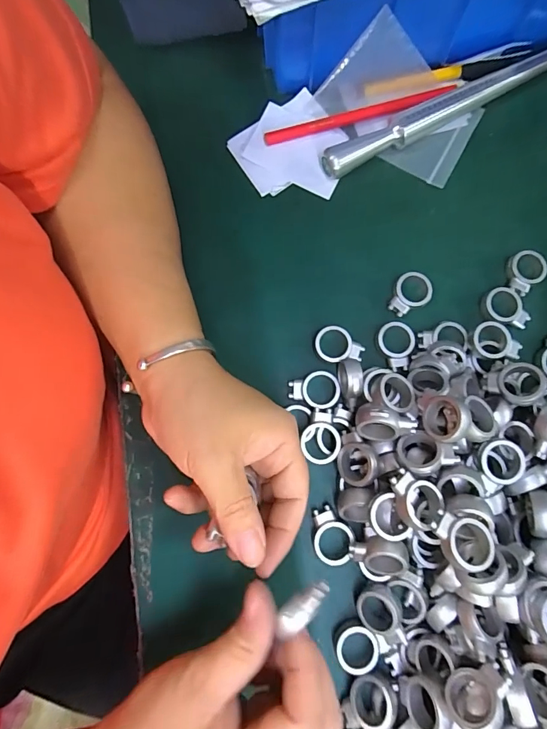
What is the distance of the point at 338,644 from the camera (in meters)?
0.247

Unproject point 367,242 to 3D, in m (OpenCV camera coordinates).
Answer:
(0.072, -0.093, 0.292)

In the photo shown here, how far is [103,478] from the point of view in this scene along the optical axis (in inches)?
12.80

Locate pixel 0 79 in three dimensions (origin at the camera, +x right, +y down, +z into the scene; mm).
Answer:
(-106, -112, 155)

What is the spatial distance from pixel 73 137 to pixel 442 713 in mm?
349

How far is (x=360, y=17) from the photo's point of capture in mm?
248

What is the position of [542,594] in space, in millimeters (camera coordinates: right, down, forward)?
(142, 120, 209)

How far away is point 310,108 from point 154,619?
37.1 cm

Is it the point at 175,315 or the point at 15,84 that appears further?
the point at 175,315

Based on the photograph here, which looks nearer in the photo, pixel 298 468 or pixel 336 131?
pixel 298 468

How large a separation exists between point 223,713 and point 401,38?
40.7 cm

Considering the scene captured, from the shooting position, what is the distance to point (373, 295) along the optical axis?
0.283 metres

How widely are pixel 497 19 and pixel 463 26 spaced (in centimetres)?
2.5

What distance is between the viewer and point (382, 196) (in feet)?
0.965

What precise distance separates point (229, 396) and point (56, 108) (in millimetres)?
160

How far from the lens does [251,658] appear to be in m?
0.192

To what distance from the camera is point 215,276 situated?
11.44 inches

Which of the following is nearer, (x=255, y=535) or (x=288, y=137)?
(x=255, y=535)

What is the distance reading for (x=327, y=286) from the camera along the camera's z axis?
0.940 ft

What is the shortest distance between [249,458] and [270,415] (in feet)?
0.081

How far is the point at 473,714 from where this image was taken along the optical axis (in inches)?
8.15

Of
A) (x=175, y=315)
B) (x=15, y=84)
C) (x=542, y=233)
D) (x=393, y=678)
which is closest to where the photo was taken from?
(x=15, y=84)

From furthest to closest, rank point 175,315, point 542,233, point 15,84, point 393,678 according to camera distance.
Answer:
1. point 542,233
2. point 393,678
3. point 175,315
4. point 15,84
